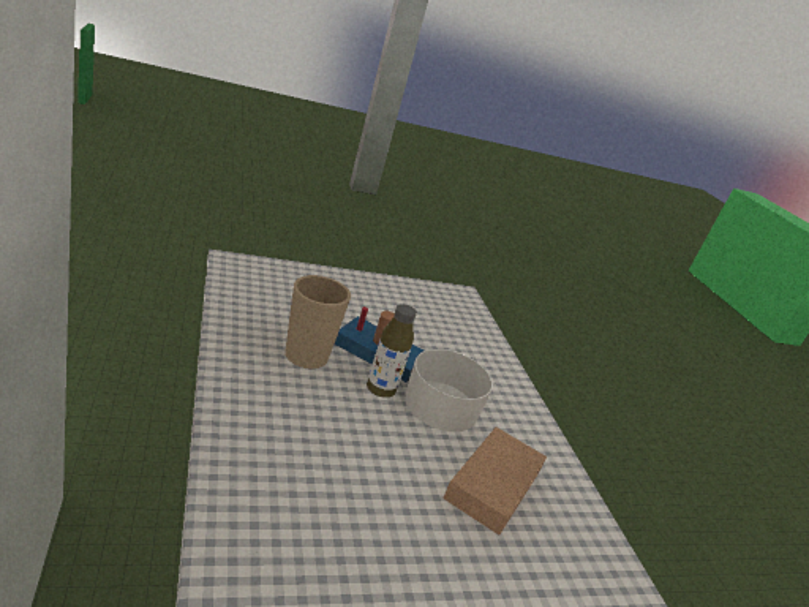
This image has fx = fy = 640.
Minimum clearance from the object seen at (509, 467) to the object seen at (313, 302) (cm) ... 26.1
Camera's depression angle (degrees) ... 28
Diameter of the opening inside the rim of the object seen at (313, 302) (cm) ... 7.4
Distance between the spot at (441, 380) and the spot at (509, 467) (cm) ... 21.1
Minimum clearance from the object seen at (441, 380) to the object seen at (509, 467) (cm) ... 3.3
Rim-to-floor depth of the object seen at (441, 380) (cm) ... 5.9
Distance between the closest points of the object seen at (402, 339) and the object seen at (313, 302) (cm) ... 6.2
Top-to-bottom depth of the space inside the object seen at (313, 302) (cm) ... 11.2
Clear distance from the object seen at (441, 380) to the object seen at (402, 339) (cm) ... 1.2
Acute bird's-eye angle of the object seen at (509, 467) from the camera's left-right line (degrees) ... 59
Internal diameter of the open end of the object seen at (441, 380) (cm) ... 11.5
